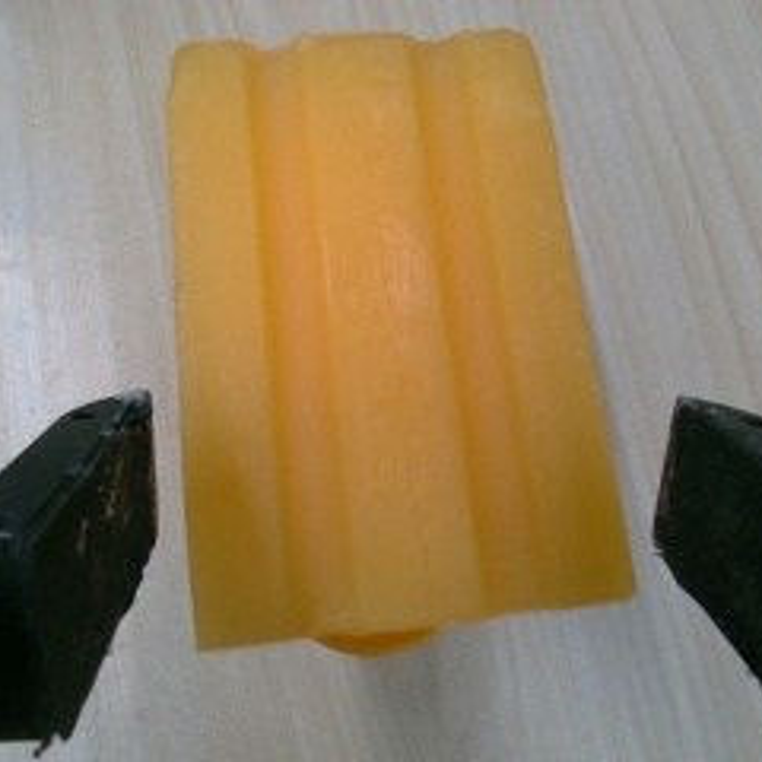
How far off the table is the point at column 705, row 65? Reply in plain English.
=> Relative to the table, the height of the point at column 705, row 65 is 0 mm.
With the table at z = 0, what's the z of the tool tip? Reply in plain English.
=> The fingertips are 88 mm off the table.
